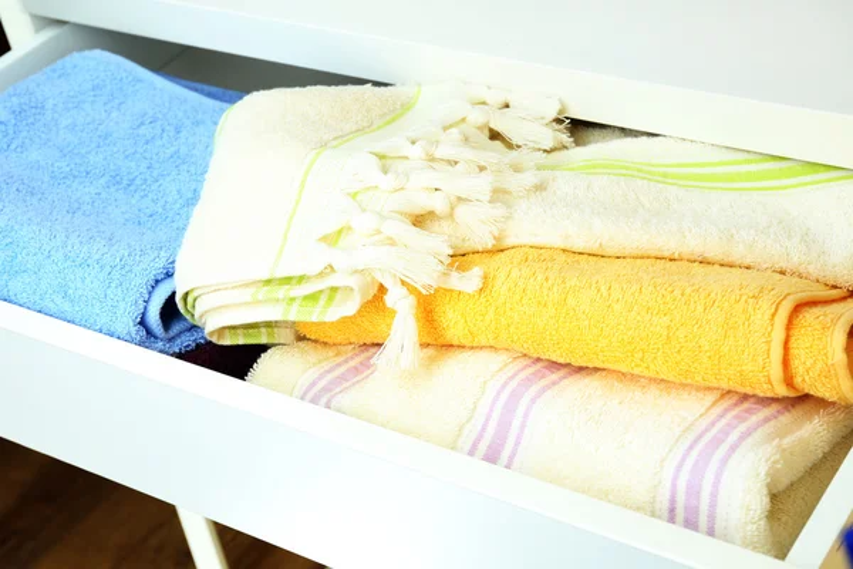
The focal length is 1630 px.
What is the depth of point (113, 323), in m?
1.295
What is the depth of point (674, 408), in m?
1.169
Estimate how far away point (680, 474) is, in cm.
112.9
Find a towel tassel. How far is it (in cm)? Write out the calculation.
Position in the image: (391, 263)
Edges: (329, 253), (444, 270)
Span in pixels = sqrt((444 - 329)^2 + (270 - 253)^2) = 116 px
True span: about 8.5 cm
Distance from the camera = focal length * true span / span in pixels = 1630 * 8.5 / 116 = 119.4 cm
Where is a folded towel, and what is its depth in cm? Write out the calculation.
Position in the image: (350, 202)
Edges: (179, 282), (560, 105)
Span in pixels = sqrt((560 - 179)^2 + (282 - 105)^2) = 420 px
True span: about 32.5 cm
Distance from the camera = focal length * true span / span in pixels = 1630 * 32.5 / 420 = 126.1 cm
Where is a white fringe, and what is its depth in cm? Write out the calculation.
Position in the image: (444, 189)
Edges: (376, 363), (521, 93)
Span in pixels = sqrt((521 - 376)^2 + (363 - 93)^2) = 306 px
True span: about 23.2 cm
Distance from the camera = focal length * true span / span in pixels = 1630 * 23.2 / 306 = 123.6 cm
